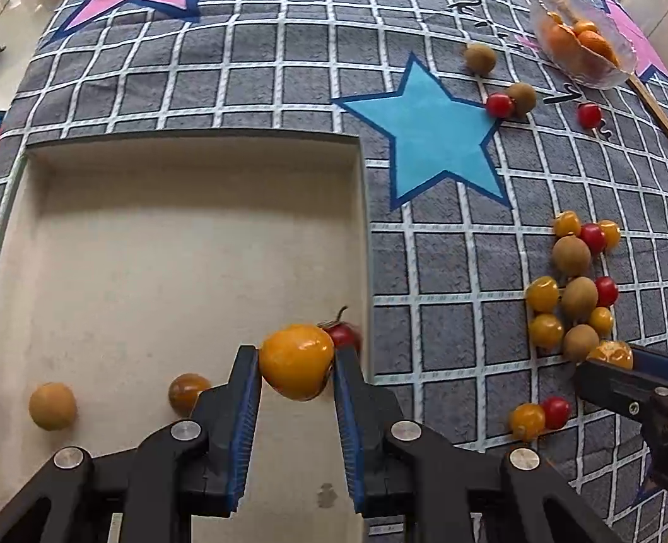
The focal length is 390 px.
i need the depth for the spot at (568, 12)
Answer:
30.3 cm
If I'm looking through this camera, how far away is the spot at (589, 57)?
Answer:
24.7 cm
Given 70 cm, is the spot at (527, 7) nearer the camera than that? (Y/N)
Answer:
Y
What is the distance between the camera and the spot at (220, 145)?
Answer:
20.4 cm
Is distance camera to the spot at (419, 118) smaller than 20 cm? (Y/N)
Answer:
N
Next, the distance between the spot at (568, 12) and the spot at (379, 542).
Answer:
50.9 cm
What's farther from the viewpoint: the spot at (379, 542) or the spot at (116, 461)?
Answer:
The spot at (379, 542)
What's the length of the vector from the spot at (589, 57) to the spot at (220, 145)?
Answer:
31.4 cm
